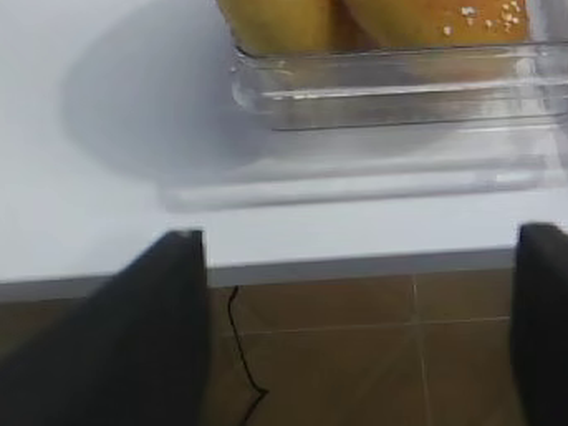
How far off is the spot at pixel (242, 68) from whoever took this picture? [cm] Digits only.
26.1
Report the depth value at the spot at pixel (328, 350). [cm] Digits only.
111.7
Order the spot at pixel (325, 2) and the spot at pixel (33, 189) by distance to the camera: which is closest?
spot at pixel (325, 2)
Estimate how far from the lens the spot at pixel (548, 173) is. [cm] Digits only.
29.6
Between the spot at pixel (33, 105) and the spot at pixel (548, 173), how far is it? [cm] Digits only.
20.1
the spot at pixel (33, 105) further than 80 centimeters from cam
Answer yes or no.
no
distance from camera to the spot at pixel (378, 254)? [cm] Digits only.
28.7
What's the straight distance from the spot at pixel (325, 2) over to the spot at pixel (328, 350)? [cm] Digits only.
89.3
